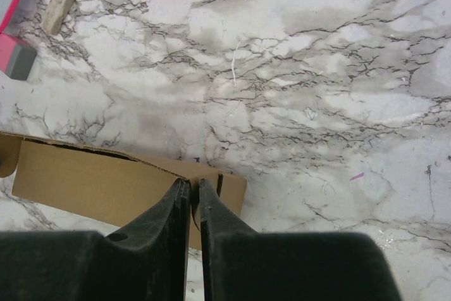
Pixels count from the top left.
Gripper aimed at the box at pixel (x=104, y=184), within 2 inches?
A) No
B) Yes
A

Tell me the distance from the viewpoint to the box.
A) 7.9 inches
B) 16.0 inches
A

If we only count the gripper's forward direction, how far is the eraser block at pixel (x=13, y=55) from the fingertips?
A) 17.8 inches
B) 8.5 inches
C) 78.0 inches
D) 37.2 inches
B

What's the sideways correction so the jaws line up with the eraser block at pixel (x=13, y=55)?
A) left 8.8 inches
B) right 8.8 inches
A

